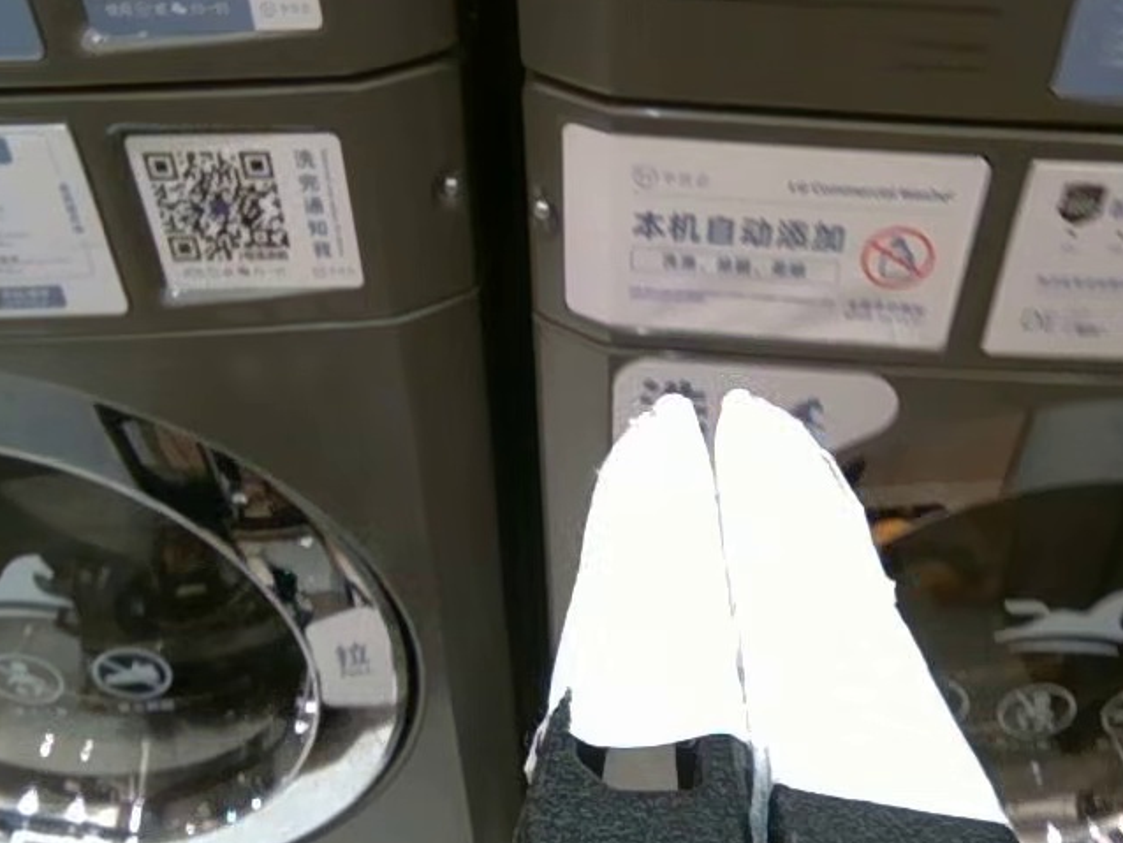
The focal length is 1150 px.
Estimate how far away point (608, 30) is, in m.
0.490
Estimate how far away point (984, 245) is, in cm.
54.3
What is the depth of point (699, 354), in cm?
60.2
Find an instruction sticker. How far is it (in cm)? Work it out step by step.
Position in the image: (794, 243)
Edge pixels: (565, 224), (969, 255)
Size in the image = √((969 - 565)² + (255 - 224)²) = 405 px
Physical size ≈ 19.4 cm
Depth = focal length × physical size / size in the image = 1150 × 19.4 / 405 = 55.1 cm
